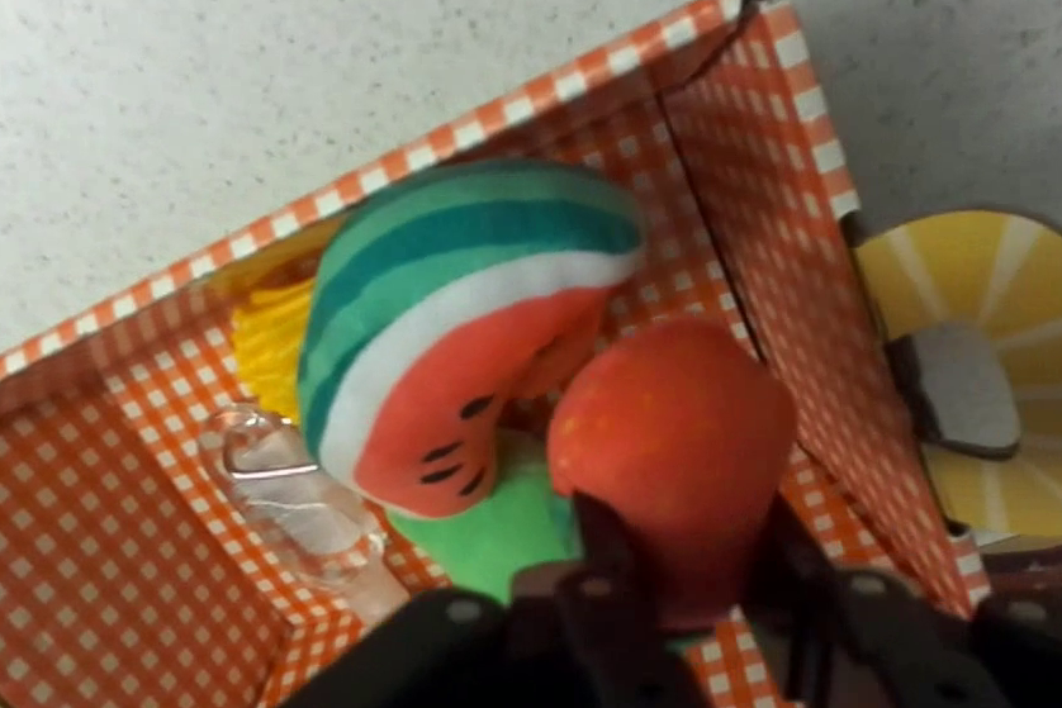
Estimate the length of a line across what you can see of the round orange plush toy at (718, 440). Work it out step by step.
True size ≈ 3.7 cm
Edge pixels: (621, 516), (786, 388)
Size in pixels = √((786 − 621)² + (516 − 388)²) = 209 px
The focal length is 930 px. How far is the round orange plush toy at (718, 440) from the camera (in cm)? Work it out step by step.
Distance = focal length × true size / size in pixels = 930 × 3.7 / 209 = 16.5 cm
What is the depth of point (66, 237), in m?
0.304
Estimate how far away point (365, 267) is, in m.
0.174
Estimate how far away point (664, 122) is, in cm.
25.9
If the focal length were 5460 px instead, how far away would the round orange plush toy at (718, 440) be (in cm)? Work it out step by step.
Distance = focal length × true size / size in pixels = 5460 × 3.7 / 209 = 96.7 cm
